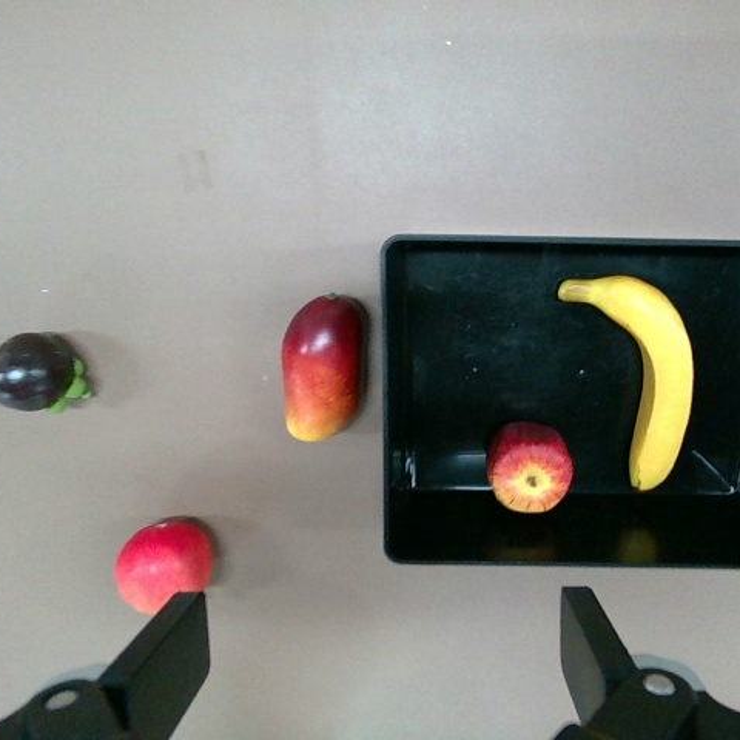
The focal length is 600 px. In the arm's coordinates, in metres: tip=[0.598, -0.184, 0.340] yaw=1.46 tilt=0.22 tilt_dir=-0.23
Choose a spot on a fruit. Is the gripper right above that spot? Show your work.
Fruit: pixel (529, 458)
Going straight down, the gripper lands at: (423, 325)
Gap right in the image ~ 0.082 m
Gap up in the image ~ -0.092 m
Image right, in the arm's axes = (cos(yaw), sin(yaw)) = (cos(1.46), sin(1.46)) = (0.111, 0.994)
Image up, in the arm's axes = (-sin(yaw), cos(yaw)) = (-0.994, 0.111)
Move = gap right * image right + gap up * image up = 0.082 * (0.111, 0.994) + (-0.092) * (-0.994, 0.111) = (0.101, 0.071) m
Goal = tip + move = (0.598, -0.184) + (0.101, 0.071) = (0.699, -0.113) m
Length of the move = sqrt(0.101**2 + 0.071**2) = 0.123 m
Lined up (within 0.02 m)? 0.123 >= 0.02, so no
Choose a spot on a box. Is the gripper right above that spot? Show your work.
Box: pixel (484, 347)
Going straight down, the gripper lands at: (423, 325)
Gap right in the image ~ 0.050 m
Gap up in the image ~ -0.020 m
Image right, in the arm's axes = (cos(yaw), sin(yaw)) = (cos(1.46), sin(1.46)) = (0.111, 0.994)
Image up, in the arm's axes = (-sin(yaw), cos(yaw)) = (-0.994, 0.111)
Move = gap right * image right + gap up * image up = 0.050 * (0.111, 0.994) + (-0.020) * (-0.994, 0.111) = (0.025, 0.047) m
Goal = tip + move = (0.598, -0.184) + (0.025, 0.047) = (0.623, -0.137) m
Length of the move = sqrt(0.025**2 + 0.047**2) = 0.053 m
Lined up (within 0.02 m)? 0.053 >= 0.02, so no
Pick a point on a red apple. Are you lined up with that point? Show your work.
Red apple: pixel (168, 558)
Going straight down, the gripper lands at: (423, 325)
Gap right in the image ~ -0.217 m
Gap up in the image ~ -0.183 m
Image right, in the arm's axes = (cos(yaw), sin(yaw)) = (cos(1.46), sin(1.46)) = (0.111, 0.994)
Image up, in the arm's axes = (-sin(yaw), cos(yaw)) = (-0.994, 0.111)
Move = gap right * image right + gap up * image up = -0.217 * (0.111, 0.994) + (-0.183) * (-0.994, 0.111) = (0.158, -0.236) m
Goal = tip + move = (0.598, -0.184) + (0.158, -0.236) = (0.756, -0.420) m
Length of the move = sqrt(0.158**2 + (-0.236)**2) = 0.284 m
Lined up (within 0.02 m)? 0.284 >= 0.02, so no
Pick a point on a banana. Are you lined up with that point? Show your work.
Banana: pixel (631, 301)
Going straight down, the gripper lands at: (423, 325)
Gap right in the image ~ 0.158 m
Gap up in the image ~ 0.024 m
Image right, in the arm's axes = (cos(yaw), sin(yaw)) = (cos(1.46), sin(1.46)) = (0.111, 0.994)
Image up, in the arm's axes = (-sin(yaw), cos(yaw)) = (-0.994, 0.111)
Move = gap right * image right + gap up * image up = 0.158 * (0.111, 0.994) + 0.024 * (-0.994, 0.111) = (-0.006, 0.160) m
Goal = tip + move = (0.598, -0.184) + (-0.006, 0.160) = (0.592, -0.024) m
Length of the move = sqrt((-0.006)**2 + 0.160**2) = 0.160 m
Lined up (within 0.02 m)? 0.160 >= 0.02, so no
